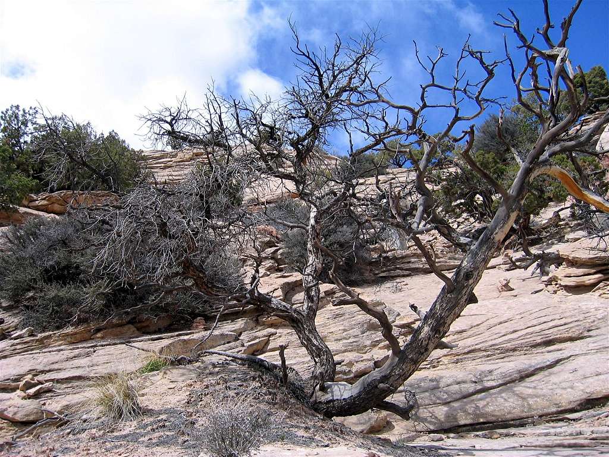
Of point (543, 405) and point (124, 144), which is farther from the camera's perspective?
point (124, 144)

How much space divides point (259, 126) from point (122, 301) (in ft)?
14.2

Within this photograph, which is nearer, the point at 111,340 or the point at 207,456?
the point at 207,456

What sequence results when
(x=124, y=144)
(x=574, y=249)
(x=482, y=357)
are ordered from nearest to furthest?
(x=482, y=357)
(x=574, y=249)
(x=124, y=144)

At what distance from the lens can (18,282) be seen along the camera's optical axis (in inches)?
356

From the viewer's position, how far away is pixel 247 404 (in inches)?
225

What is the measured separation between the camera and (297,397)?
250 inches

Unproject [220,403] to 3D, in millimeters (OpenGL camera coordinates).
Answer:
(-1019, -2120, -5703)

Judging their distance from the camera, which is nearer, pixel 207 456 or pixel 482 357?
pixel 207 456

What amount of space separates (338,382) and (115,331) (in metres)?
4.42

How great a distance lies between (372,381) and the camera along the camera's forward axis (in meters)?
6.11

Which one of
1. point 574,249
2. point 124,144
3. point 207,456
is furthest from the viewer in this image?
point 124,144

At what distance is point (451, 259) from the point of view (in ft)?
43.9

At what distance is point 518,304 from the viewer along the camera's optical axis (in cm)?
909

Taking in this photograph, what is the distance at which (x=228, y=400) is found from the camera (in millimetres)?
5766

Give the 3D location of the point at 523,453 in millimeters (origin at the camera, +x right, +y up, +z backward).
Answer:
(2212, -2272, -4770)

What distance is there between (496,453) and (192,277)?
4248 millimetres

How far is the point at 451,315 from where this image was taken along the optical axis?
5977 millimetres

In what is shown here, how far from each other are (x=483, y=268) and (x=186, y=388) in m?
4.15

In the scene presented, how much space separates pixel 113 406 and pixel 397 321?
5397 millimetres

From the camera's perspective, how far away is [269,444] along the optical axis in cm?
445

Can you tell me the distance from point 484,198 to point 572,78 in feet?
16.3

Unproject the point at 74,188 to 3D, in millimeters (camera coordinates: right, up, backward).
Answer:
(-3525, 605, -7207)
